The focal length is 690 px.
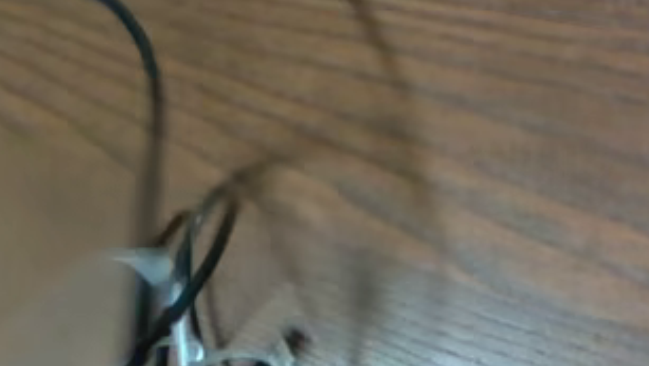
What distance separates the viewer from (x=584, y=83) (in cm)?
23.9

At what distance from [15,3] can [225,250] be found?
0.630 ft

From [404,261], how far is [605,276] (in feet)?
0.21

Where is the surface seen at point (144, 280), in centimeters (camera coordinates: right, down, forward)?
(-8.5, 4.6, 31.6)

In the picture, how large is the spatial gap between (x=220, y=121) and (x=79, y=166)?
0.09 metres

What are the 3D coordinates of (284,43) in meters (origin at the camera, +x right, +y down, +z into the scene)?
(-0.018, -0.056, 0.288)

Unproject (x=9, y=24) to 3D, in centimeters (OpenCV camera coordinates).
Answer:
(-17.4, -8.9, 36.6)

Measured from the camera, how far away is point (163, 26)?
0.32 meters

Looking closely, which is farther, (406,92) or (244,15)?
(244,15)

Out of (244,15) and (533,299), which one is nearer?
(533,299)

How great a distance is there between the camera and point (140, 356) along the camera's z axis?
1.036ft

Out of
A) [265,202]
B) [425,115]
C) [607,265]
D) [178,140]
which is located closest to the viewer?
[607,265]

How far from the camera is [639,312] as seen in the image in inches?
9.00

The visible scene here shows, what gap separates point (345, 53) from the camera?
276 mm

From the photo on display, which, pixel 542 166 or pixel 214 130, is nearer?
pixel 542 166

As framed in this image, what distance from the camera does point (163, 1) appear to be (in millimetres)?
317

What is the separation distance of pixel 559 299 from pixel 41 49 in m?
0.28

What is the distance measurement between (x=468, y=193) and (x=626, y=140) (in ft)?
0.16

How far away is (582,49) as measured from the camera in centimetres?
24.0

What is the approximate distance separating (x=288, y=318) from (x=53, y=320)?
0.470 ft

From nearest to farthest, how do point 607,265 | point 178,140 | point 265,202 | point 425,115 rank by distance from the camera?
point 607,265 < point 425,115 < point 265,202 < point 178,140

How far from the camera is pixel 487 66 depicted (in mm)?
253

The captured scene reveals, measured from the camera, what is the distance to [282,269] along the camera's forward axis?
0.28 meters
